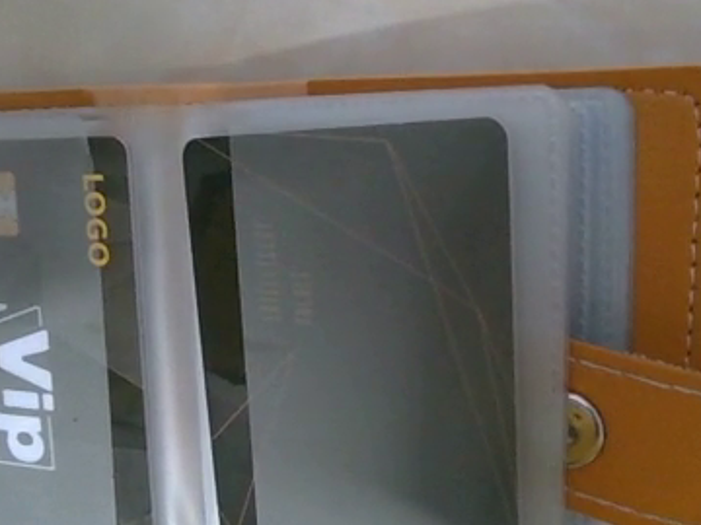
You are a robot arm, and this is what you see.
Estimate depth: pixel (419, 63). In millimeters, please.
Its depth is about 116 mm.
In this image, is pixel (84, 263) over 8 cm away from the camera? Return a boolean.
True
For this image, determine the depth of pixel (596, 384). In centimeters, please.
The camera is 9.3 cm from pixel (596, 384).
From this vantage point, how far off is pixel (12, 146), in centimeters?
I'd say 13.5 cm.
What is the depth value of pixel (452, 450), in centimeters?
Approximately 10.1 cm.
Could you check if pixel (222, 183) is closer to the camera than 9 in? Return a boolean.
True
